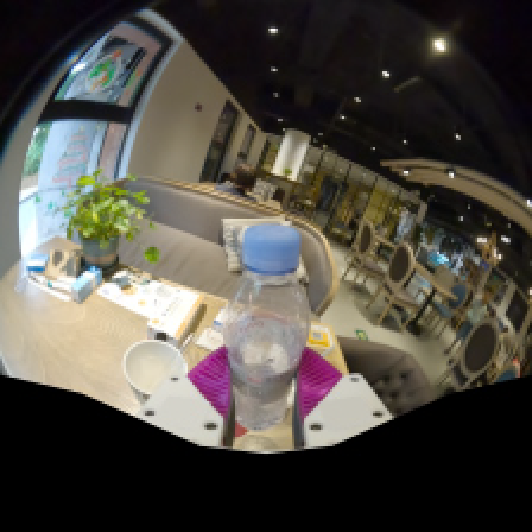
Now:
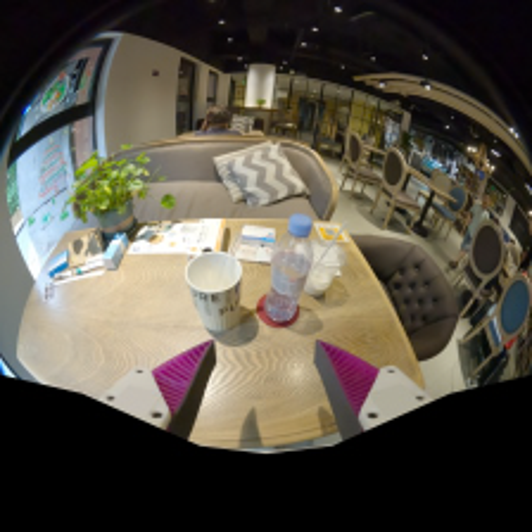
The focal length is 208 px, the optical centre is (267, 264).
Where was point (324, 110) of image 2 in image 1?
[344, 193]
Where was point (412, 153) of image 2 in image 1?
[420, 246]
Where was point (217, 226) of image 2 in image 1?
[191, 303]
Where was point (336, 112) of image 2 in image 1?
[355, 197]
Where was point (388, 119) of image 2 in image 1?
[404, 210]
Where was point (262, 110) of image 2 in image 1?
[286, 180]
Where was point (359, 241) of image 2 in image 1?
[347, 345]
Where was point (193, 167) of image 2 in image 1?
[200, 221]
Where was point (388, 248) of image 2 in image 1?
[377, 355]
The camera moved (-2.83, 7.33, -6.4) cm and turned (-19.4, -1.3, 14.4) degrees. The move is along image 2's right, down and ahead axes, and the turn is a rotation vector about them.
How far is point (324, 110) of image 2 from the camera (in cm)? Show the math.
Match in image 1: (344, 193)
Lens distortion: too large to triangulate
Depth ≈ 466.0 cm
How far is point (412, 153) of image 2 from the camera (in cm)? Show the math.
Match in image 1: (420, 246)
Lens distortion: too large to triangulate
Depth ≈ 455.5 cm
